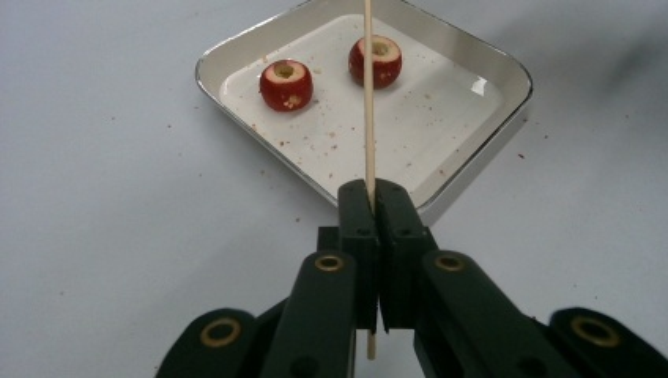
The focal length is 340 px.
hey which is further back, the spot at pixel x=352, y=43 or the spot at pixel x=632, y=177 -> The spot at pixel x=352, y=43 sits farther back.
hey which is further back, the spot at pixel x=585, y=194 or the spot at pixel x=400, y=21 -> The spot at pixel x=400, y=21 sits farther back.
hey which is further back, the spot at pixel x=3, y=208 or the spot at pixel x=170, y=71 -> The spot at pixel x=170, y=71 sits farther back.
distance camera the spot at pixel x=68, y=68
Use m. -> Depth: 0.208 meters.
